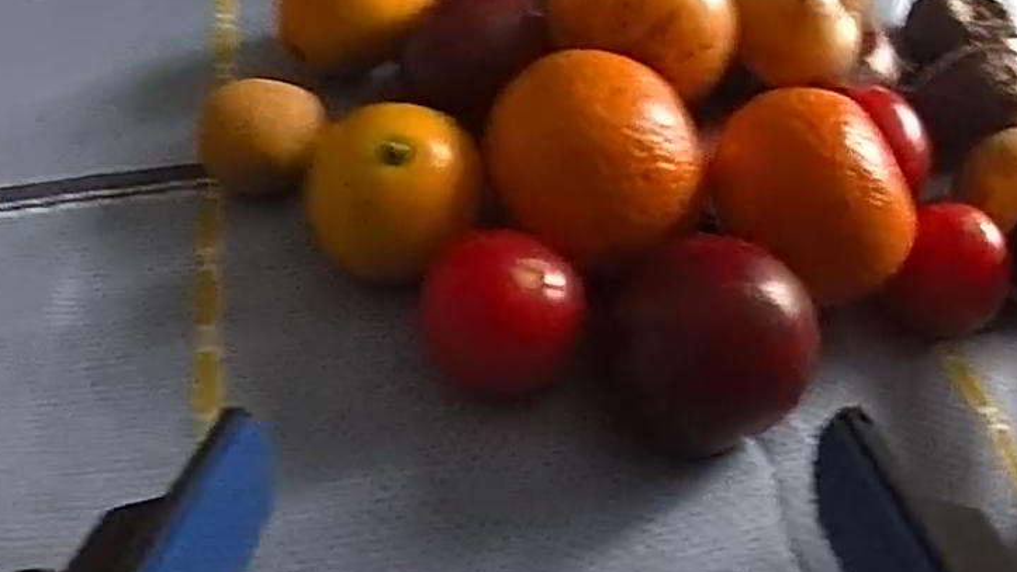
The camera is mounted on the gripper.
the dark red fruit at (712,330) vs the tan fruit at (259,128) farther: tan fruit
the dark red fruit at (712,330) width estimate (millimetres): 37
